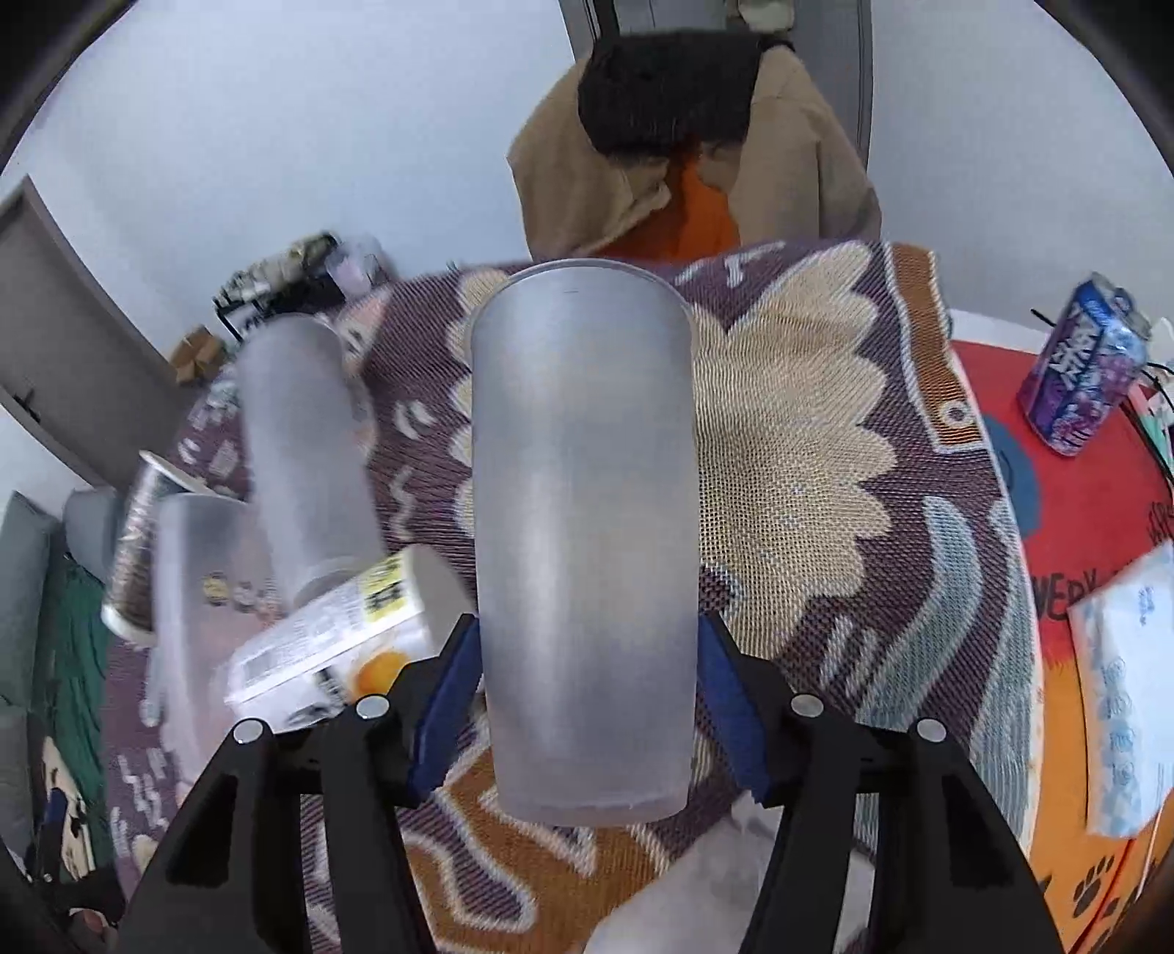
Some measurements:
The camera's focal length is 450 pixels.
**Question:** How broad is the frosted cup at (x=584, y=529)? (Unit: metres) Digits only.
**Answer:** 0.058

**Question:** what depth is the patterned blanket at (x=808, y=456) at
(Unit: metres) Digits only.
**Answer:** 0.201

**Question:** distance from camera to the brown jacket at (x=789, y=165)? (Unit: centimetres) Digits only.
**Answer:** 38.8

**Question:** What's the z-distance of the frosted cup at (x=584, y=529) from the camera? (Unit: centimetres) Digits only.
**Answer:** 10.6

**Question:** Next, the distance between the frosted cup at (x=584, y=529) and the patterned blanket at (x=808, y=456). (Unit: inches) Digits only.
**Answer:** 5.8

